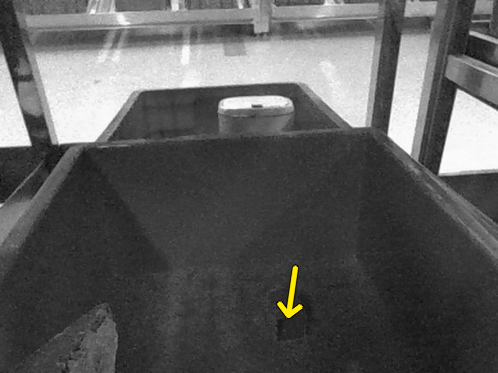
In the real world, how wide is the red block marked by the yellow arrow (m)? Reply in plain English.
The red block marked by the yellow arrow is roughly 0.036 metres across.
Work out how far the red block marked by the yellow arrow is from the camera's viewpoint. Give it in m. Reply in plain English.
The red block marked by the yellow arrow sits 0.520 metres from the camera.
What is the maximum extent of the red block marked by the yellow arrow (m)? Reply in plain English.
The object referred to as the red block marked by the yellow arrow is roughly 0.056 metres long.
